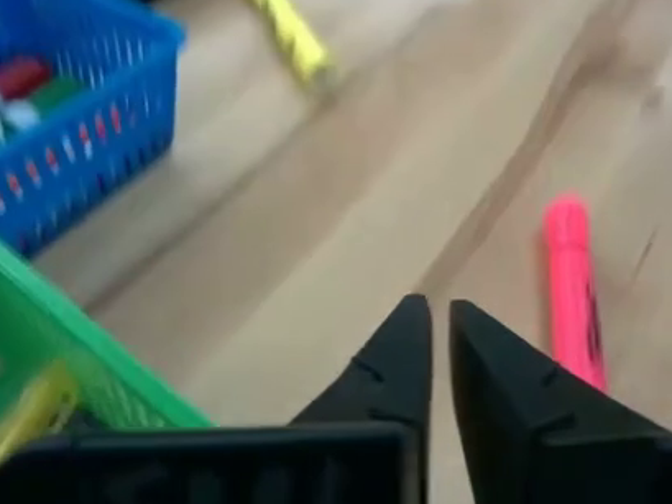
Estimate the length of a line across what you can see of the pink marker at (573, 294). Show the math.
True size ≈ 1.7 cm
Endpoints: (551, 297), (593, 292)
Size in the image = √((593 - 551)² + (297 - 292)²) = 42 px
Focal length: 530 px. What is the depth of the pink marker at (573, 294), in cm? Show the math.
Distance from the camera = focal length · true size / size in the image = 530 · 1.7 / 42 = 21.5 cm
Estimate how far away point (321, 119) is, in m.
0.273
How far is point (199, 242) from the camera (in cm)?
21.8
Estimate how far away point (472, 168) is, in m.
0.263
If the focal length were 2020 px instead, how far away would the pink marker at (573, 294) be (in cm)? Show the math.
Distance from the camera = focal length · true size / size in the image = 2020 · 1.7 / 42 = 81.8 cm
